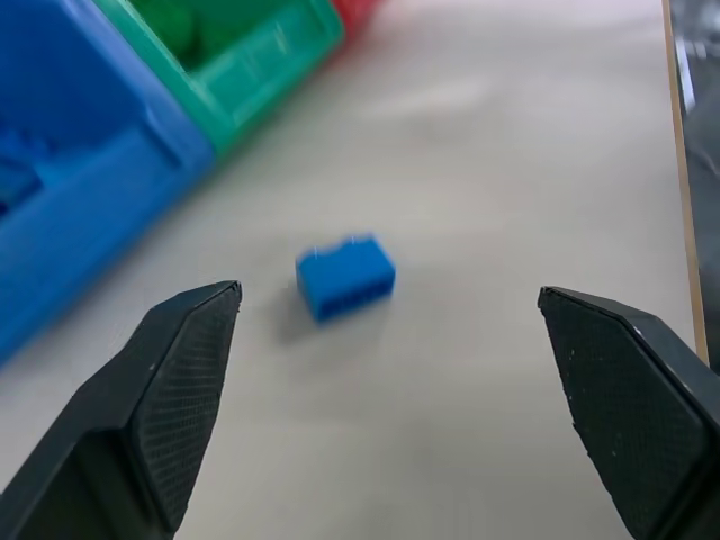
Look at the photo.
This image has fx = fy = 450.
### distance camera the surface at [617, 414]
The depth is 7.2 cm.

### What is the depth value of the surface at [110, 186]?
That's 14.9 cm.

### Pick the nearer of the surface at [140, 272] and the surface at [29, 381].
The surface at [29, 381] is closest.

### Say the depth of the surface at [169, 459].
Close to 6.4 cm.

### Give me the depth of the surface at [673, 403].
Close to 6.1 cm.

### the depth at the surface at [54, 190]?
I'd estimate 13.8 cm.

